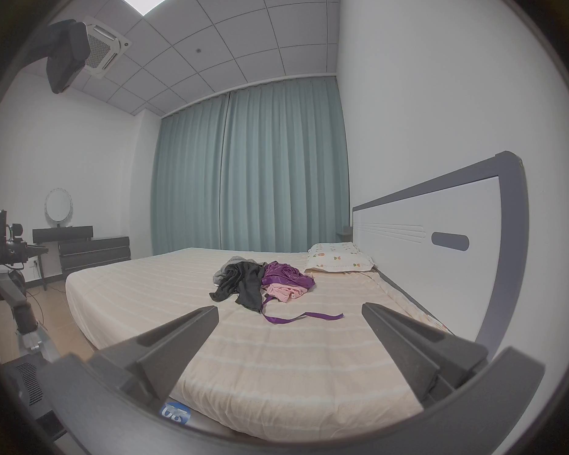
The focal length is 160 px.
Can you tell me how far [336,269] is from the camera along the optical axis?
2.997 ft

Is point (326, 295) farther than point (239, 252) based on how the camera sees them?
No

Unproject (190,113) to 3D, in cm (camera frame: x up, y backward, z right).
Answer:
(201.5, -218.1, -166.5)

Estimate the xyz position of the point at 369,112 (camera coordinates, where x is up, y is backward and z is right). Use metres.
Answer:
(0.827, -0.896, 0.604)

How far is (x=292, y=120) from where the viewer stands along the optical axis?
187.1 centimetres

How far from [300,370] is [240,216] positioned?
193.8cm

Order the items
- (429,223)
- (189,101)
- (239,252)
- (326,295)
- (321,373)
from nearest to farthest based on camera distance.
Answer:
(321,373)
(429,223)
(326,295)
(239,252)
(189,101)

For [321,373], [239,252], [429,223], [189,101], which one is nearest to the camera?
[321,373]

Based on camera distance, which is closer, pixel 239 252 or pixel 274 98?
pixel 239 252

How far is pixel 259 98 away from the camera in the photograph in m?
1.941

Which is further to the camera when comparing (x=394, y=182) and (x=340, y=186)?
(x=340, y=186)

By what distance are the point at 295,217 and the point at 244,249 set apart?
2.596ft

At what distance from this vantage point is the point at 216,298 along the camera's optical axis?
0.596 m

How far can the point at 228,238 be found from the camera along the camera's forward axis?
2092mm

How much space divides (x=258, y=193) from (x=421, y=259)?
6.033 ft

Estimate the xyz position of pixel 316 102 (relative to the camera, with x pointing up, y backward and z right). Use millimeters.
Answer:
(1722, -1797, 438)

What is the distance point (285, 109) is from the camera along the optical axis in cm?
188.0

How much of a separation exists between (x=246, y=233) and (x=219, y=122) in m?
1.765

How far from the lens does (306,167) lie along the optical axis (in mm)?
1876

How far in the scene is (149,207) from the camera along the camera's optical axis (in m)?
2.381

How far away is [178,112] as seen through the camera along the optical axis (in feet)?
7.380

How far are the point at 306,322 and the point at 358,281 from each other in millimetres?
446

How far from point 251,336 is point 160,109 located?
380.2 centimetres
